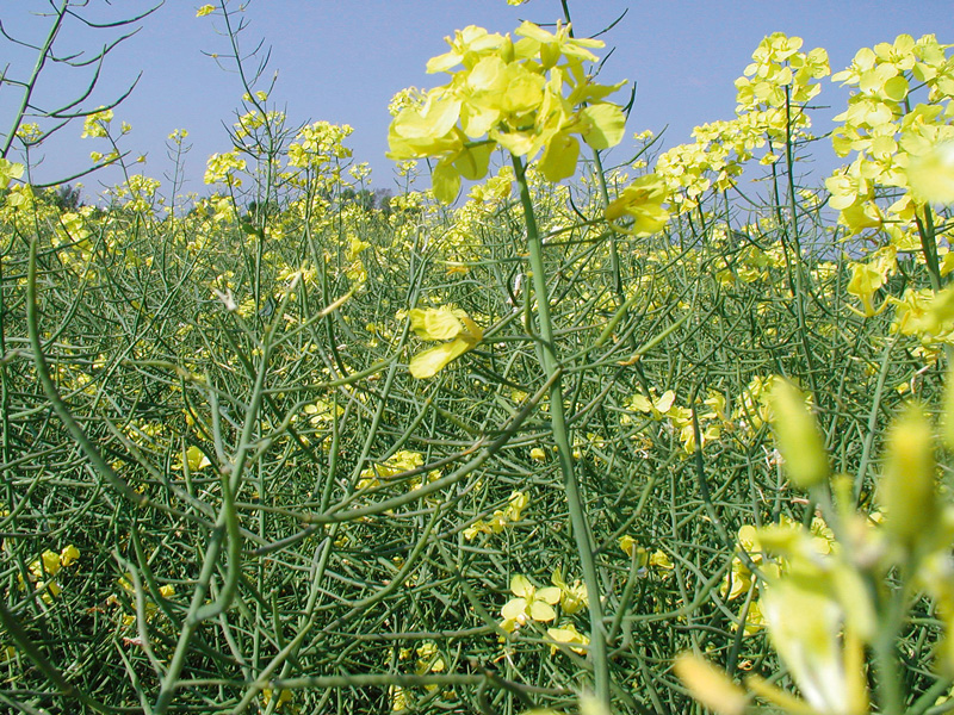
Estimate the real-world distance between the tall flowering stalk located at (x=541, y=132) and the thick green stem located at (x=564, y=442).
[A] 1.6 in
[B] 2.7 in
B
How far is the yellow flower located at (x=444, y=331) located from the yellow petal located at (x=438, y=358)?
0.3 in.
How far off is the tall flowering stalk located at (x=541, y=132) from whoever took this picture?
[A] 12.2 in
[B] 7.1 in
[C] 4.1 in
B
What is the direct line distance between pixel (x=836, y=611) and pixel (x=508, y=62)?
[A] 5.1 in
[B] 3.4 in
A
